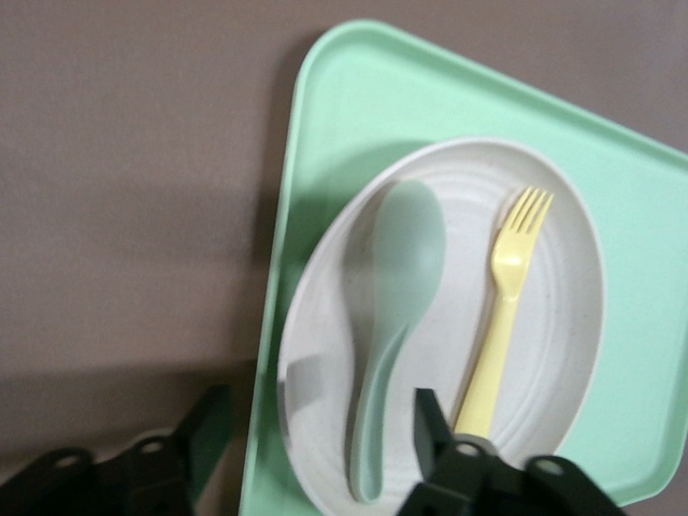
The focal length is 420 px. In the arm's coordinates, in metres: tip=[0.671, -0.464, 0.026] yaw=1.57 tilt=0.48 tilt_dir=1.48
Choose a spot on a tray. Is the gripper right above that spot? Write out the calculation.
Tray: at (355, 97)
Going straight down, the gripper lands at: (308, 406)
Offset right in the image ≈ 0.030 m
Offset up in the image ≈ 0.131 m
Image right, in the arm's axes = (cos(yaw), sin(yaw)) = (cos(1.57), sin(1.57)) = (0.001, 1.000)
Image up, in the arm's axes = (-sin(yaw), cos(yaw)) = (-1.000, 0.001)
Move = offset right × image right + offset up × image up = 0.030 × (0.001, 1.000) + 0.131 × (-1.000, 0.001) = (-0.131, 0.030) m
Goal = tip + move = (0.671, -0.464) + (-0.131, 0.030) = (0.540, -0.434) m
Length of the move = √((-0.131)² + 0.030²) = 0.134 m
Lined up (within 0.02 m)? 0.134 ≥ 0.02, so no
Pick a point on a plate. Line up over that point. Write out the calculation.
Plate: at (559, 312)
Going straight down, the gripper lands at: (308, 406)
Offset right in the image ≈ 0.165 m
Offset up in the image ≈ 0.019 m
Image right, in the arm's axes = (cos(yaw), sin(yaw)) = (cos(1.57), sin(1.57)) = (0.001, 1.000)
Image up, in the arm's axes = (-sin(yaw), cos(yaw)) = (-1.000, 0.001)
Move = offset right × image right + offset up × image up = 0.165 × (0.001, 1.000) + 0.019 × (-1.000, 0.001) = (-0.019, 0.165) m
Goal = tip + move = (0.671, -0.464) + (-0.019, 0.165) = (0.652, -0.299) m
Length of the move = √((-0.019)² + 0.165²) = 0.166 m
Already lined up (within 0.02 m)? 0.166 ≥ 0.02, so no
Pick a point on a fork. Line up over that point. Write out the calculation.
Fork: at (504, 290)
Going straight down, the gripper lands at: (308, 406)
Offset right in the image ≈ 0.117 m
Offset up in the image ≈ 0.037 m
Image right, in the arm's axes = (cos(yaw), sin(yaw)) = (cos(1.57), sin(1.57)) = (0.001, 1.000)
Image up, in the arm's axes = (-sin(yaw), cos(yaw)) = (-1.000, 0.001)
Move = offset right × image right + offset up × image up = 0.117 × (0.001, 1.000) + 0.037 × (-1.000, 0.001) = (-0.037, 0.117) m
Goal = tip + move = (0.671, -0.464) + (-0.037, 0.117) = (0.634, -0.347) m
Length of the move = √((-0.037)² + 0.117²) = 0.123 m
Already lined up (within 0.02 m)? 0.123 ≥ 0.02, so no
